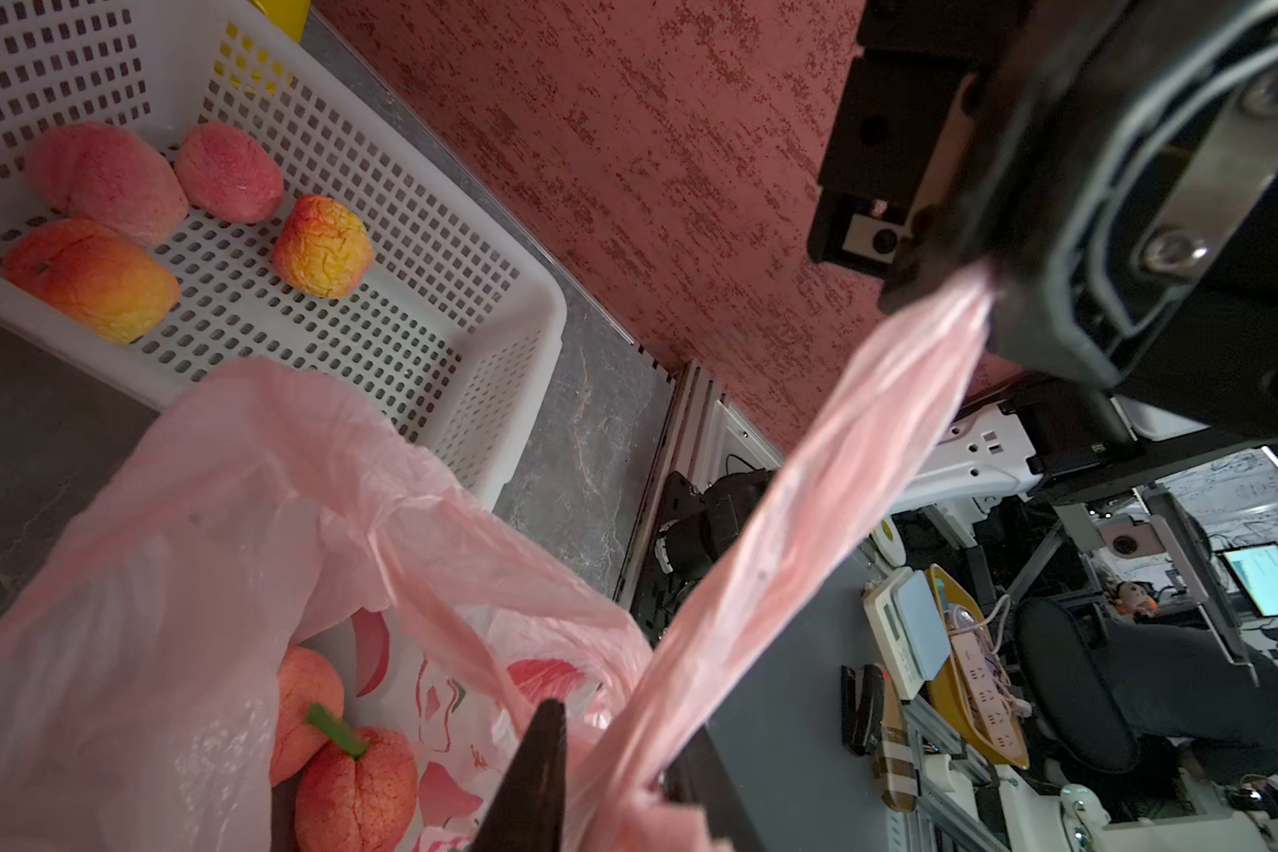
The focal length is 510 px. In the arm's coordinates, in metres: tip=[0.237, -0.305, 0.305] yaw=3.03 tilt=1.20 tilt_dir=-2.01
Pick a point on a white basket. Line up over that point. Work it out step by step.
White basket: pixel (443, 335)
Where the gripper would land: (615, 718)
Offset right in the picture ≈ 0.021 m (as if seen from straight overhead; perspective puts the point's pixel left of the landing spot)
Offset up in the picture ≈ 0.329 m
Picture right, in the arm's axes = (cos(yaw), sin(yaw)) = (cos(3.03), sin(3.03)) = (-0.994, 0.111)
Picture up, in the arm's axes = (-sin(yaw), cos(yaw)) = (-0.111, -0.994)
Move = offset right × picture right + offset up × picture up = 0.021 × (-0.994, 0.111) + 0.329 × (-0.111, -0.994) = (-0.057, -0.325) m
Target = tip + move = (0.237, -0.305) + (-0.057, -0.325) = (0.180, -0.630) m
Length of the move = √((-0.057)² + (-0.325)²) = 0.330 m
Lined up before the move (within 0.02 m)? 0.330 ≥ 0.02, so no
